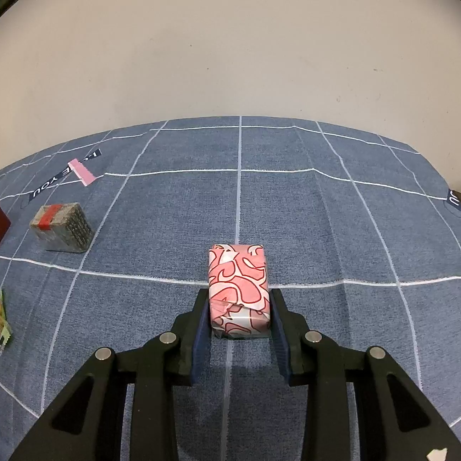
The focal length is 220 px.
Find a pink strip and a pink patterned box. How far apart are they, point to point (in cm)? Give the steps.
Pink strip: at (78, 168), depth ≈ 24.2 cm
Pink patterned box: at (240, 307), depth ≈ 10.2 cm
Gap in the image plane ≈ 26.9 cm
Depth gap = 24.2 - 10.2 = 14.0 cm
Straight-line distance = sqrt(gap in the image plane^2 + depth gap^2) = sqrt(26.9^2 + 14.0^2) = 30.3 cm
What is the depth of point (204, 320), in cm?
9.4
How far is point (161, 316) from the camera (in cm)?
12.1
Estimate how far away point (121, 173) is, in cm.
22.0
